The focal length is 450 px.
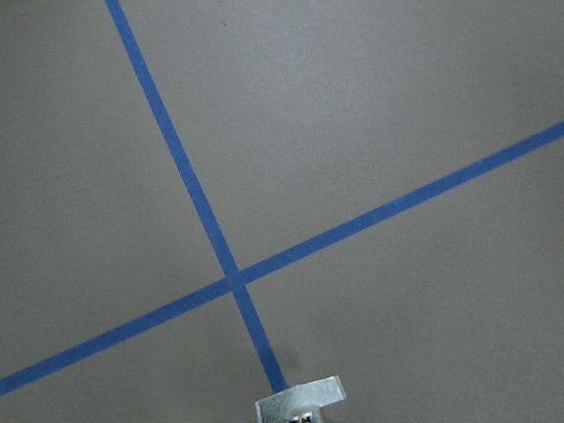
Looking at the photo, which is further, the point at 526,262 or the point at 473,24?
the point at 473,24

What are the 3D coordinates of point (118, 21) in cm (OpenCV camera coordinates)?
(-13.1, -15.2, 35.4)

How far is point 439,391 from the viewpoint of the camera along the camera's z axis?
11.38 inches

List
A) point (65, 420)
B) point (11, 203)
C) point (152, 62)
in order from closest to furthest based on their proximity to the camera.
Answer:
point (65, 420), point (11, 203), point (152, 62)

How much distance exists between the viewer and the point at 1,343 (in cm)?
29.8

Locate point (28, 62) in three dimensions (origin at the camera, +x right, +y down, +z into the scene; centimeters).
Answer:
(-19.9, -11.7, 34.7)

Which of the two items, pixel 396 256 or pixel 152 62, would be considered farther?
pixel 152 62

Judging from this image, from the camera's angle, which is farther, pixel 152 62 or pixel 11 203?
pixel 152 62

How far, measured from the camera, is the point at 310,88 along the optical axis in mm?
339

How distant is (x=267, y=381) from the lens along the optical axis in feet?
0.956

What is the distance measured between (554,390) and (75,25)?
1.424 feet

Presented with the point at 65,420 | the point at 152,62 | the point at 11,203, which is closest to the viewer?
the point at 65,420

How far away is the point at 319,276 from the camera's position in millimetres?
307

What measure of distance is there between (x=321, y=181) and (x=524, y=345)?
0.171 m

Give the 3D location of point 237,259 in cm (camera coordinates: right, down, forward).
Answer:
(-3.1, 3.3, 31.0)

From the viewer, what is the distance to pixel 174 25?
0.354m

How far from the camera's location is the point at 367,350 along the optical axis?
29.5 cm

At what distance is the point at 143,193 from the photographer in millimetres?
321

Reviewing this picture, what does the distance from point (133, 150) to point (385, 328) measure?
0.218 meters

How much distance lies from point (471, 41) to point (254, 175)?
0.651ft

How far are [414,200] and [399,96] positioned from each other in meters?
0.081

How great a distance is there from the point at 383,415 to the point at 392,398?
1.2 centimetres

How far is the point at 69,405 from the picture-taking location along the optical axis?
28.9 centimetres
